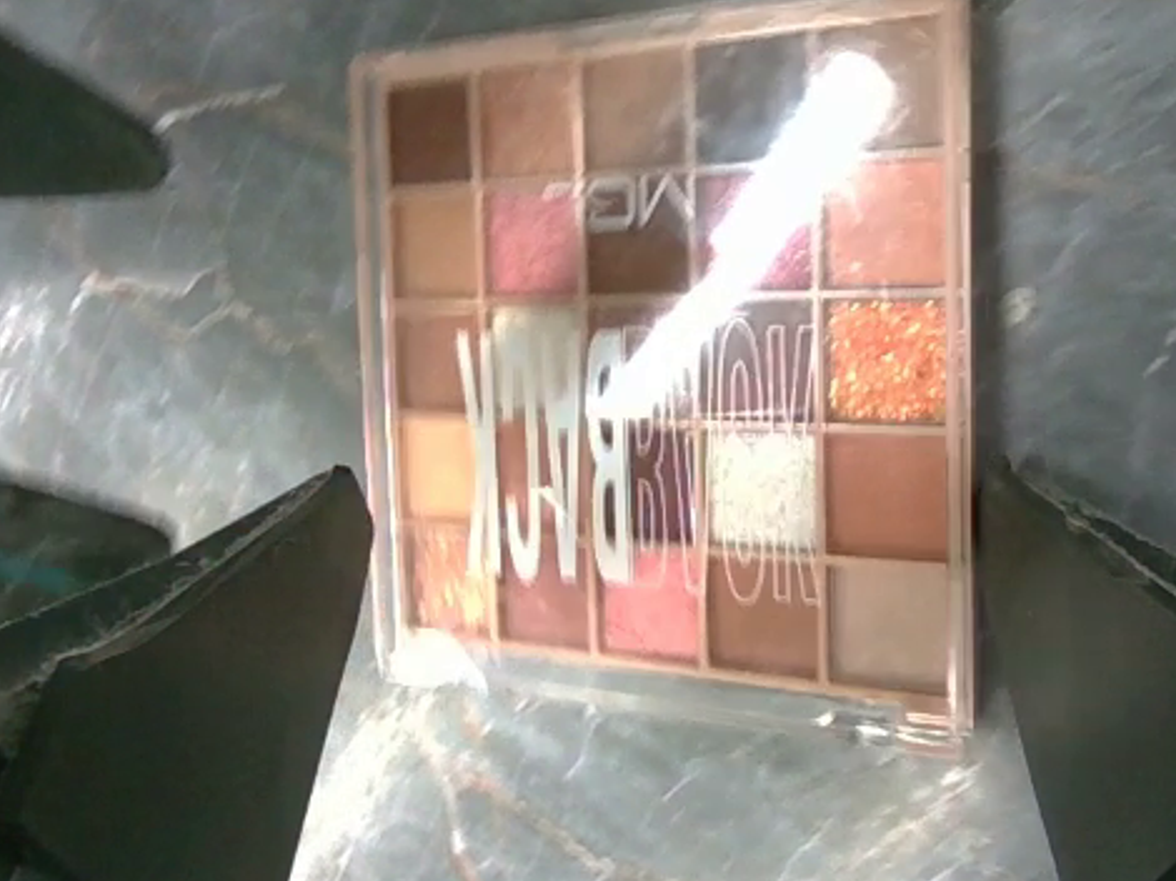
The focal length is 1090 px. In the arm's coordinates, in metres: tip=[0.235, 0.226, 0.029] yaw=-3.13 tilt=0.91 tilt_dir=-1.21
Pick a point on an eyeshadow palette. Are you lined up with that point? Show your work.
Eyeshadow palette: pixel (659, 191)
Going straight down, the gripper lands at: (724, 473)
Gap right in the image ≈ -0.011 m
Gap up in the image ≈ 0.043 m
Image right, in the arm's axes = (cos(yaw), sin(yaw)) = (cos(-3.13), sin(-3.13)) = (-1.000, -0.012)
Image up, in the arm's axes = (-sin(yaw), cos(yaw)) = (0.012, -1.000)
Move = gap right · image right + gap up · image up = -0.011 · (-1.000, -0.012) + 0.043 · (0.012, -1.000) = (0.012, -0.043) m
New position = tip + move = (0.235, 0.226) + (0.012, -0.043) = (0.247, 0.183) m
Length of the move = √(0.012² + (-0.043)²) = 0.045 m
Lined up (within 0.02 m)? 0.045 ≥ 0.02, so no
